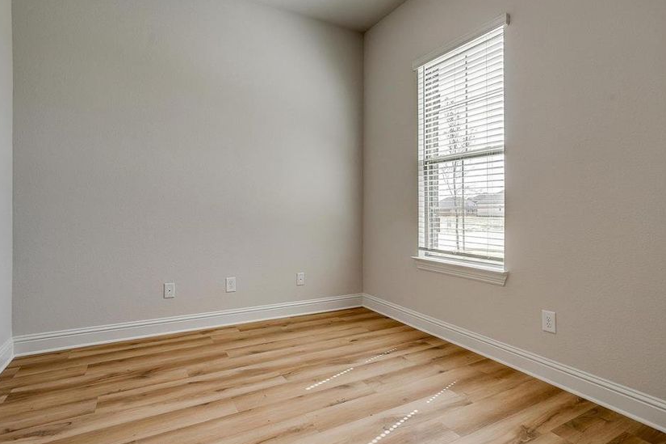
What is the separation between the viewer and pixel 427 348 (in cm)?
268

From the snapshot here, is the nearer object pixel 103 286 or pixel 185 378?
pixel 185 378

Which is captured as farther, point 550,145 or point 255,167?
point 255,167

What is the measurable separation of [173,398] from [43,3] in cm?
272

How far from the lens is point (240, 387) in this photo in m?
2.09

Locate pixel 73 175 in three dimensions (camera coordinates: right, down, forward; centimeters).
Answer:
(-183, -32, 270)

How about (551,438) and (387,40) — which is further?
(387,40)

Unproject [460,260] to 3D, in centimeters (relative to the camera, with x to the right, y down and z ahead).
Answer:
(95, 29, 278)

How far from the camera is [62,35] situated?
2667 millimetres

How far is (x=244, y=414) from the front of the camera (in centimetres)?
181

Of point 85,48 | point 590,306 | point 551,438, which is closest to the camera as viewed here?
point 551,438

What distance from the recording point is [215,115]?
3160mm

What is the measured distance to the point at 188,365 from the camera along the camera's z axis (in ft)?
7.83

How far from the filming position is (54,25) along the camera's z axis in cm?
264

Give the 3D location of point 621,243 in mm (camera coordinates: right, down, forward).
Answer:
(1402, 102, 1805)

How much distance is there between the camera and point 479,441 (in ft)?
5.20

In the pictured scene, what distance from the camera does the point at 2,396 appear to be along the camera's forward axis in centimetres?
199

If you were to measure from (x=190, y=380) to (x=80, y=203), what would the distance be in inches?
59.9

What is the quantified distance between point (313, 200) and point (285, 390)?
193 centimetres

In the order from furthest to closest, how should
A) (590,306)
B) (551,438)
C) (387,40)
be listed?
(387,40), (590,306), (551,438)

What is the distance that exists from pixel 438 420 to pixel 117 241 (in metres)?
2.48

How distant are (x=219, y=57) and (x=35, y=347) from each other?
8.31ft

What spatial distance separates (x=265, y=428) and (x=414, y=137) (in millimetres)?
2423
